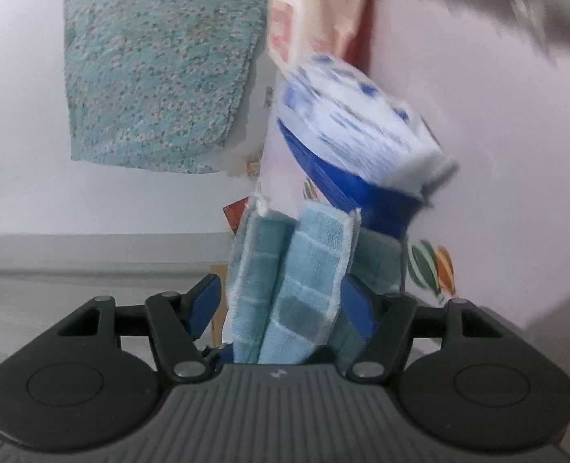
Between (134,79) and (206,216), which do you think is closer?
(134,79)

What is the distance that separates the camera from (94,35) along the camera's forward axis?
3.788 ft

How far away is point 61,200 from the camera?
169.7 cm

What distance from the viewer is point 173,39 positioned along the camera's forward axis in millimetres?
1293

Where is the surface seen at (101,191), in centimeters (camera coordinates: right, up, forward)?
(-123.4, 26.0, 175.7)

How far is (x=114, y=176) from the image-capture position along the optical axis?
5.705ft

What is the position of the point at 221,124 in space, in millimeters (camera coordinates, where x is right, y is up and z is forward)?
(-375, 633, 1691)

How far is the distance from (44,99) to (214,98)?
1.14m

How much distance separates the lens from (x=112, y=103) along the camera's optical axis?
1.45 meters

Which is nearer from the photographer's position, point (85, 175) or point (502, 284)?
point (502, 284)

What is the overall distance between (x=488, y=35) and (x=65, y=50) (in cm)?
194.6

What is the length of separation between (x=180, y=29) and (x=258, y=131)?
30.85 inches

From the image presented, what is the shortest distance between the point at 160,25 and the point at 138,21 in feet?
0.42

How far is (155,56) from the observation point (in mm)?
1333

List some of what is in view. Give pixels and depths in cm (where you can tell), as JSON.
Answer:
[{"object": "light blue towel", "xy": [286, 286]}, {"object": "blue-white pack", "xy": [356, 132]}, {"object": "red-beige pack", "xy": [311, 18], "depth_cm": 19.6}]

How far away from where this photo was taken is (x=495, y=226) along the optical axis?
0.380ft

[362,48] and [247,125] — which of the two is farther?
[247,125]

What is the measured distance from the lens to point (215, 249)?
6.215 feet
